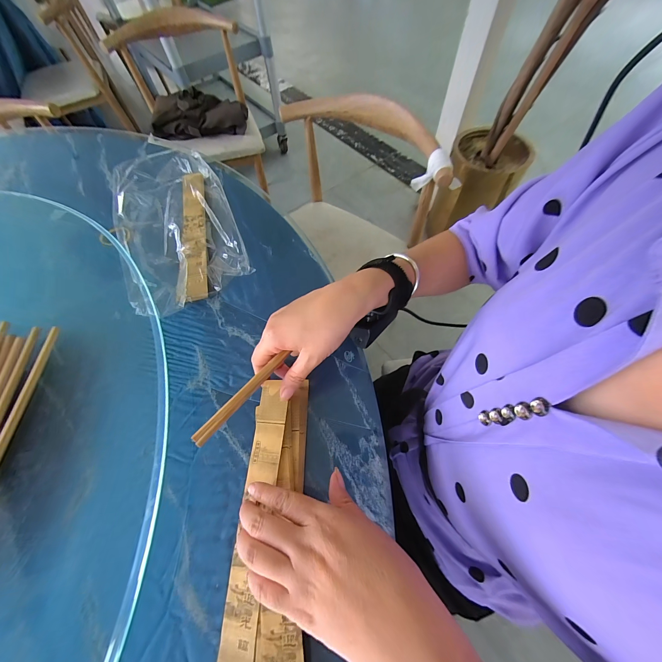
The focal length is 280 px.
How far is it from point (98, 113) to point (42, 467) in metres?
2.339

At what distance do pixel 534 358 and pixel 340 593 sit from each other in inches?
7.80

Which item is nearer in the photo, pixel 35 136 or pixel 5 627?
pixel 5 627

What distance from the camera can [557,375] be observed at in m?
0.179

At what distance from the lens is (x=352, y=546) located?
7.44 inches

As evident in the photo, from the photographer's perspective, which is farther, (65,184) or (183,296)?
(65,184)

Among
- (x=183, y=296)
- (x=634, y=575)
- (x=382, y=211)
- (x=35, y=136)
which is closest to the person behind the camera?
(x=634, y=575)

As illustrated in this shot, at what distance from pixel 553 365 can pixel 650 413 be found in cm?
4.8

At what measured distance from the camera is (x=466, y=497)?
0.252 meters

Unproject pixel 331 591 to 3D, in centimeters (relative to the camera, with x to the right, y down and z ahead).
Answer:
(0.0, 16.4, 17.7)

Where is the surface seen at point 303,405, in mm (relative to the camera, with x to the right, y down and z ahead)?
(-30, 82, 309)

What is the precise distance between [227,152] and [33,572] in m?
1.244

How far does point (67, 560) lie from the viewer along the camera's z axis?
254 millimetres

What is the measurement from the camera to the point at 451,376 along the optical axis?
0.920 ft

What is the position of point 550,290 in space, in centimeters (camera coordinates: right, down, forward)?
(14.6, -2.7, 18.7)

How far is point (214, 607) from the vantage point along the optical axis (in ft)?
0.791

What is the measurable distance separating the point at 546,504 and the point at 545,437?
3.9 centimetres

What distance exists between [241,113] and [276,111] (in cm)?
96.8

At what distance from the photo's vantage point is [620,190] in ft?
0.632

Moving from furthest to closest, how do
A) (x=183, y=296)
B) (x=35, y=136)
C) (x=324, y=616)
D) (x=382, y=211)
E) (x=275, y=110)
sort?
(x=275, y=110) > (x=382, y=211) > (x=35, y=136) > (x=183, y=296) > (x=324, y=616)

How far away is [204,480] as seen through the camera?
28.8cm

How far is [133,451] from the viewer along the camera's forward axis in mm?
303

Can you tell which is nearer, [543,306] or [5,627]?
[543,306]
